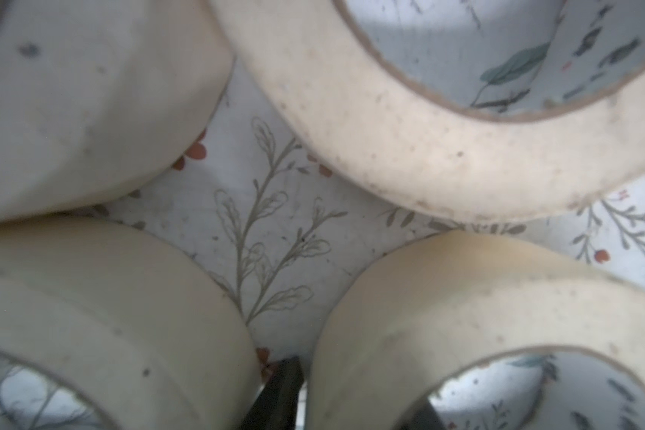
Based on the hand-eye camera, up or down to aim at the art tape roll at x=76, y=327?
A. down
B. up
B.
For the art tape roll at x=76, y=327, what's the left/right correction for the gripper?
A. 54 millimetres to the right
B. 54 millimetres to the left
B.
What depth would a depth sensor at the camera report for the art tape roll at x=76, y=327?
A. 428 millimetres
B. 212 millimetres
C. 105 millimetres
D. 52 millimetres
D.
